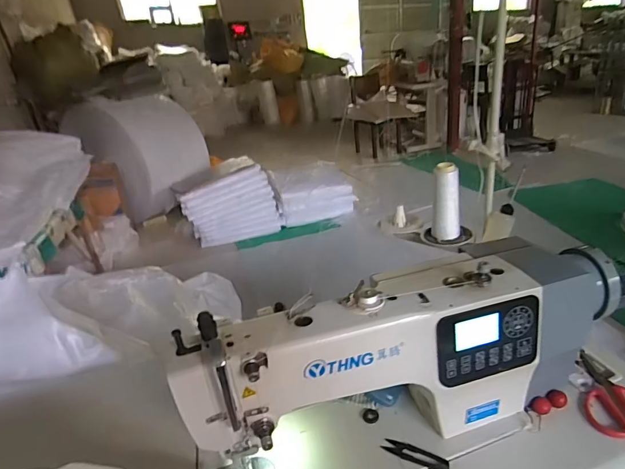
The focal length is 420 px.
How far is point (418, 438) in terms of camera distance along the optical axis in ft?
2.01

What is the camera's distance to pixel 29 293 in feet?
3.20

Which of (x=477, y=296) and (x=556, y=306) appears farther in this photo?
(x=556, y=306)

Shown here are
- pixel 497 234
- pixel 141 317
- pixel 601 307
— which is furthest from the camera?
pixel 141 317

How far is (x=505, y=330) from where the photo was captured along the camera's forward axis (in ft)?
1.71

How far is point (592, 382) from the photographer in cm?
62.4

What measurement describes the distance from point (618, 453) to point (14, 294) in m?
1.14

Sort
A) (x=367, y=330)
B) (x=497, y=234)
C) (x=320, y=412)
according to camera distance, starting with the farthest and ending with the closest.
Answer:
(x=497, y=234)
(x=320, y=412)
(x=367, y=330)

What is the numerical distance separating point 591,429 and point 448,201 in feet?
1.79

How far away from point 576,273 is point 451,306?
219 mm

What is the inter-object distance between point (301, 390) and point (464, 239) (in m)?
0.64

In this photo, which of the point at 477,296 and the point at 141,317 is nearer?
the point at 477,296

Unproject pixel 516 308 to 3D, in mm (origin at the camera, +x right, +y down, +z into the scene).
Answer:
(270, 99, 513)

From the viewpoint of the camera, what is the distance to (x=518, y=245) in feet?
2.19

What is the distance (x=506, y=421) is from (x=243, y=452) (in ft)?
1.27

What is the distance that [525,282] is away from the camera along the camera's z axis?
52.9 cm

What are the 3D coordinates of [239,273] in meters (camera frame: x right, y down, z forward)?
(-0.434, 0.267, 2.767)

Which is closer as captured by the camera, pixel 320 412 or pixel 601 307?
pixel 601 307

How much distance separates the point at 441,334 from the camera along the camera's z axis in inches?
19.70

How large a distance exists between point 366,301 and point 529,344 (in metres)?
0.24

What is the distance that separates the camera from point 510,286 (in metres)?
0.53

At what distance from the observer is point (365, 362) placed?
49.2 cm

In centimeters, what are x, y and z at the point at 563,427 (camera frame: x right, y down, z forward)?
(37.2, 28.6, 55.4)
